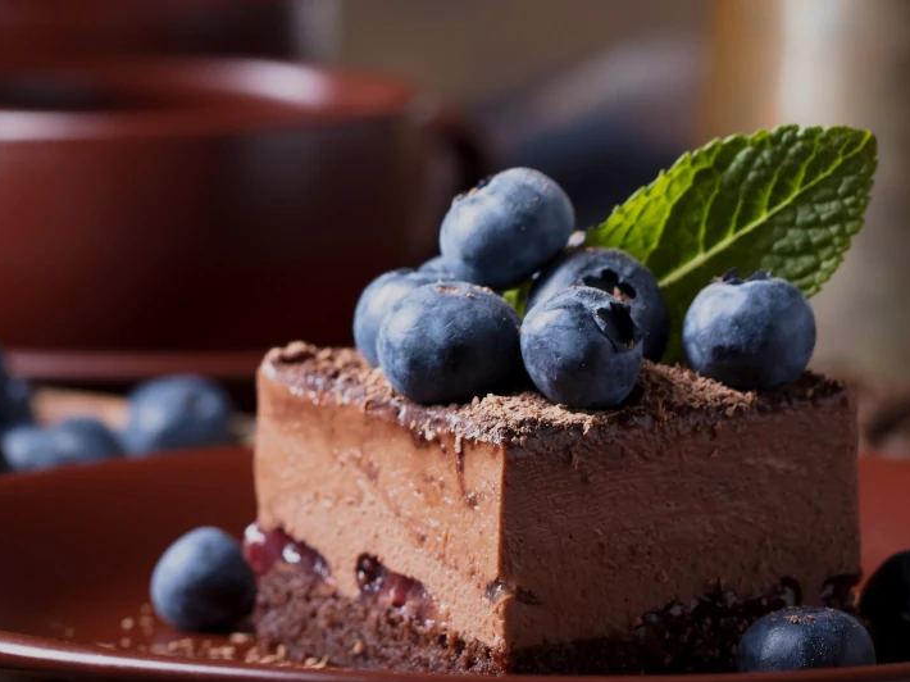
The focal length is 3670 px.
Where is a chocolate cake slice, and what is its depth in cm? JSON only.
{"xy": [544, 519], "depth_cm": 46.7}
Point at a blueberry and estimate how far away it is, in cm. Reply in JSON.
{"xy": [450, 345], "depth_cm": 46.2}
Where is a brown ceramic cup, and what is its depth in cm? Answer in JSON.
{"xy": [157, 203], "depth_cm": 66.9}
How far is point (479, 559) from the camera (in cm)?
46.9
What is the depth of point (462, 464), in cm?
46.7
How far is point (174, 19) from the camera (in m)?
0.845
